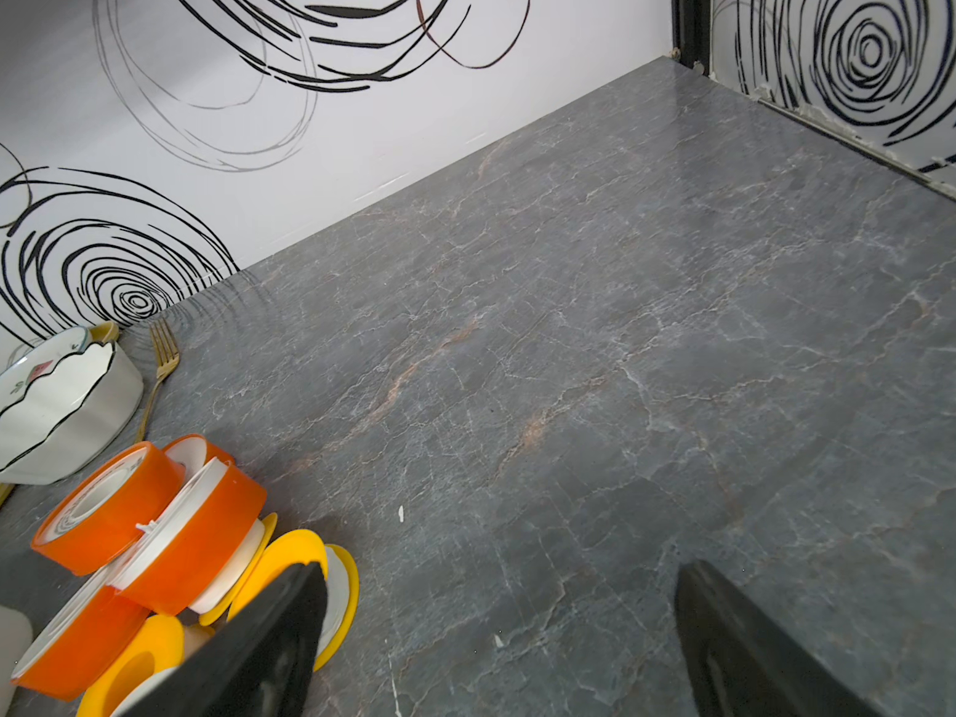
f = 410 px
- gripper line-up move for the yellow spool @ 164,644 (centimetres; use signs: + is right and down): (-17.0, 13.1)
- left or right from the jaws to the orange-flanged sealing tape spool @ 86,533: left
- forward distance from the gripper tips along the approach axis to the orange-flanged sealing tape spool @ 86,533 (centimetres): 9.6
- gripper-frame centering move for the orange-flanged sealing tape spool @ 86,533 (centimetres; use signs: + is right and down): (-22.9, 10.0)
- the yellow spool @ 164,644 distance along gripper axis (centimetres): 6.0
